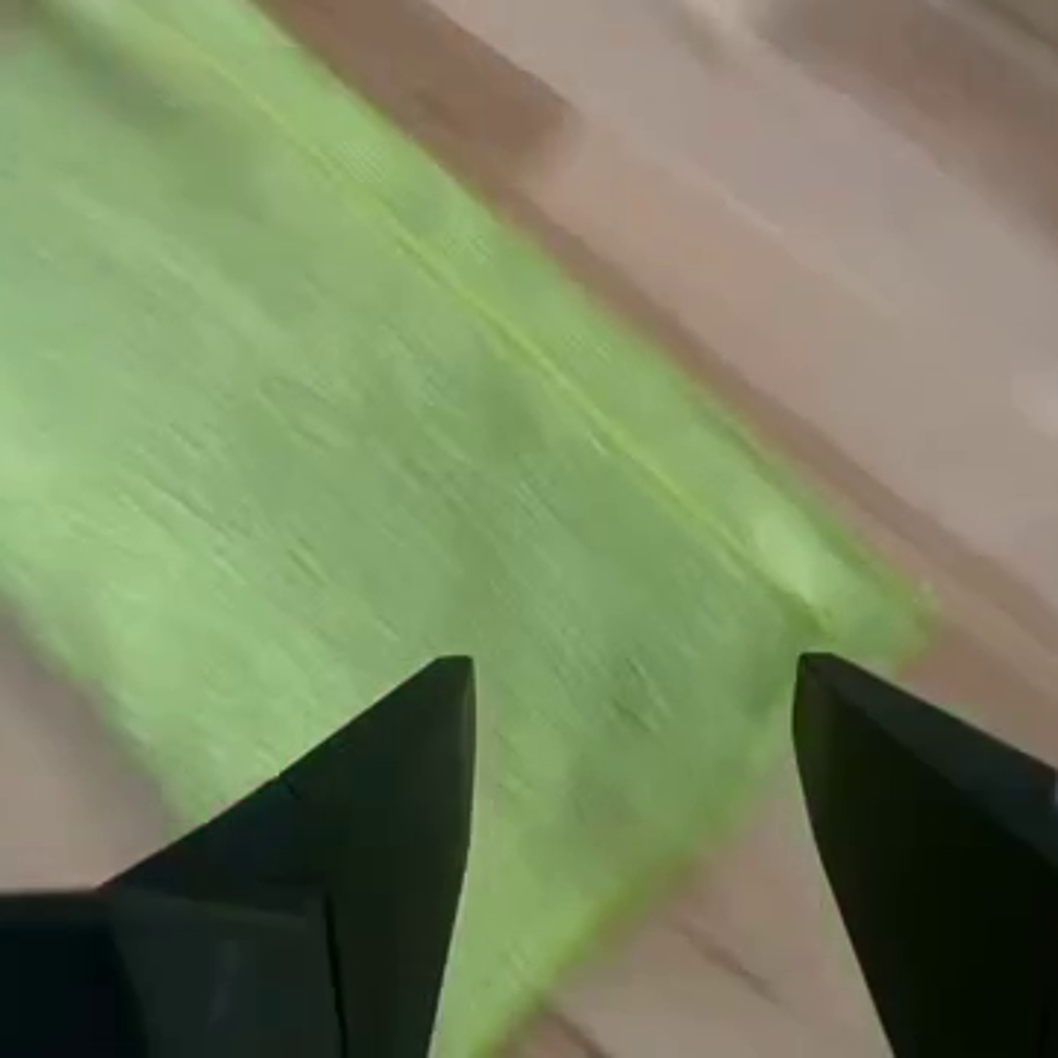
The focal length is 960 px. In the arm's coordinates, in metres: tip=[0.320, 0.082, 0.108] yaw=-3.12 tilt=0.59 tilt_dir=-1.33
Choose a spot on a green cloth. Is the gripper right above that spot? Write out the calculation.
Green cloth: pixel (292, 445)
Where the gripper would land: (675, 717)
Error right in the picture ≈ -0.096 m
Error up in the picture ≈ 0.069 m
Picture right, in the arm's axes = (cos(yaw), sin(yaw)) = (cos(-3.12), sin(-3.12)) = (-1.000, -0.022)
Picture up, in the arm's axes = (-sin(yaw), cos(yaw)) = (0.022, -1.000)
Move = error right · picture right + error up · picture up = -0.096 · (-1.000, -0.022) + 0.069 · (0.022, -1.000) = (0.098, -0.067) m
New position = tip + move = (0.320, 0.082) + (0.098, -0.067) = (0.418, 0.015) m
Distance to move = √(0.098² + (-0.067)²) = 0.119 m
Lined up (within 0.02 m)? 0.119 ≥ 0.02, so no
